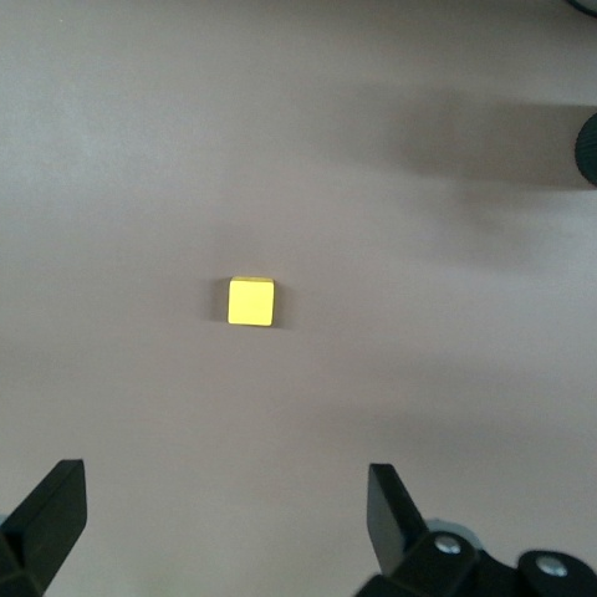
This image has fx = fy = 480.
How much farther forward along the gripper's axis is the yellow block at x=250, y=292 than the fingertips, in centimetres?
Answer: 38.7 cm from the fingertips.
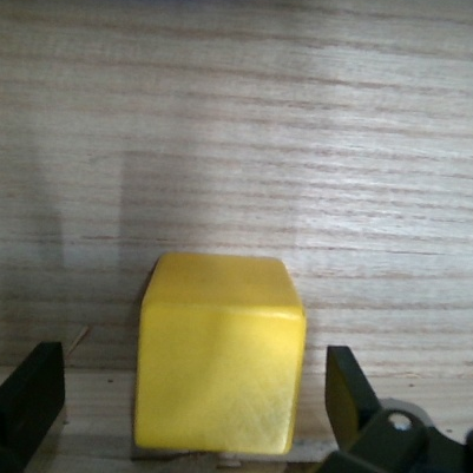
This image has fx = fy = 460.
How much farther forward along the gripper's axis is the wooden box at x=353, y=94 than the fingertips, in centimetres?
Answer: 1.9 cm from the fingertips.
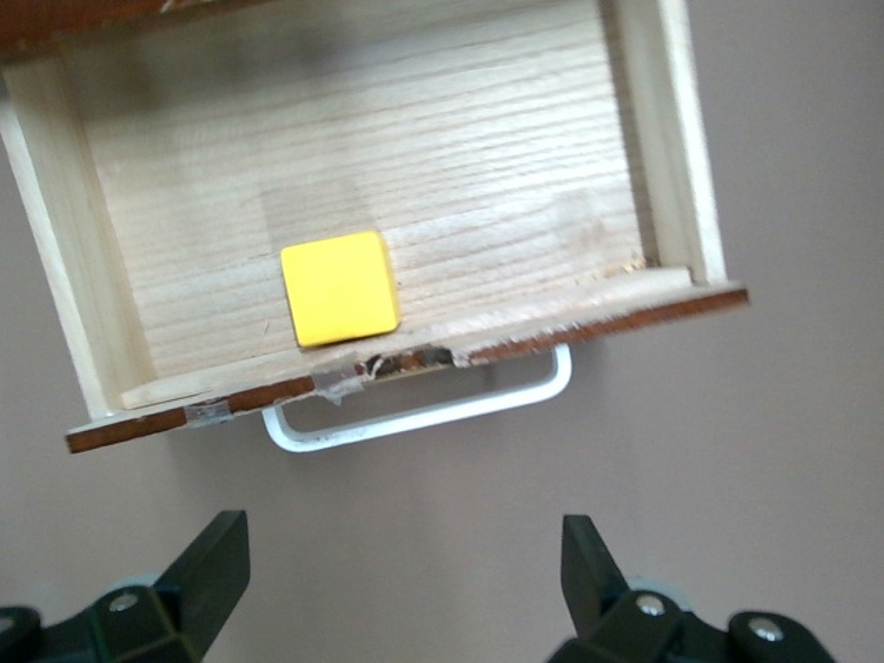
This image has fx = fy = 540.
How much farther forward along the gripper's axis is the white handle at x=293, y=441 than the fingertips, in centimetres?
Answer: 12.3 cm from the fingertips.
